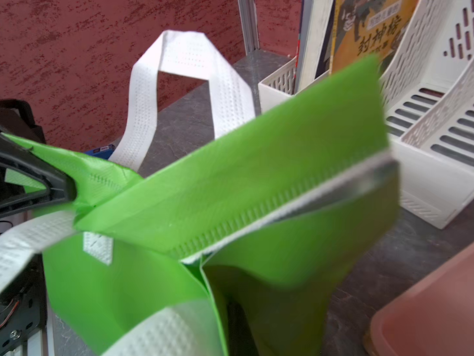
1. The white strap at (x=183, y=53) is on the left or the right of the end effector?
Left, judging by the image.
